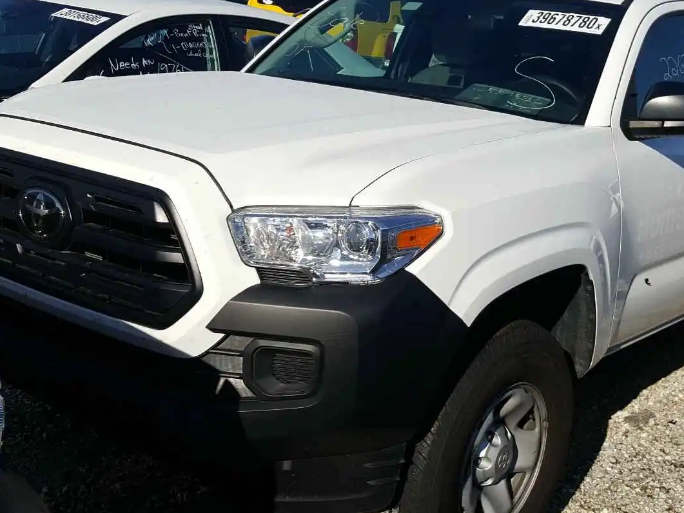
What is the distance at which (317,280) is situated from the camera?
99.0 inches

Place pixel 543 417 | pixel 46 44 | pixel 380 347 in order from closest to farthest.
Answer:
pixel 380 347 < pixel 543 417 < pixel 46 44

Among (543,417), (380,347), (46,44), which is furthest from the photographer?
(46,44)

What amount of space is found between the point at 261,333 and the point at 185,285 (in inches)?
10.0

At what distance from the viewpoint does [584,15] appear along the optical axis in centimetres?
375

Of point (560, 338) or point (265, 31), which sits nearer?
point (560, 338)

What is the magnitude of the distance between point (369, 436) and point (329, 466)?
0.13 m

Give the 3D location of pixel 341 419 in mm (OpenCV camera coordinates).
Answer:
(-1, 414, 2501)

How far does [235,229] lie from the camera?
2.56 meters

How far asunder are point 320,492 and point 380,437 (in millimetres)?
219

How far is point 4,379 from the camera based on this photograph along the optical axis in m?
2.96

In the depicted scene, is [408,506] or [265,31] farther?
[265,31]

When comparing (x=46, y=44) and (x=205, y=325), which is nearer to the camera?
(x=205, y=325)

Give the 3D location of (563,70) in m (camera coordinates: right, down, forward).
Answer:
(0.83, -0.69, 3.59)

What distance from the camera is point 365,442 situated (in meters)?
2.58

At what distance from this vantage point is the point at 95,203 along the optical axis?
2721 mm

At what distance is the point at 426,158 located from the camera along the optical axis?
2.79 m

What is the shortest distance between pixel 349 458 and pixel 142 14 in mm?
3612

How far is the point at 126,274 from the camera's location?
2691 mm

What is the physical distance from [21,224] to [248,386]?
2.94 feet

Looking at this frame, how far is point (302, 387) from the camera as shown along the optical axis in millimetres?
2498

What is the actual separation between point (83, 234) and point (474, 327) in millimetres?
1131

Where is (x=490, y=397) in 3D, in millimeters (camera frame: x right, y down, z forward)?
(436, 415, 2871)
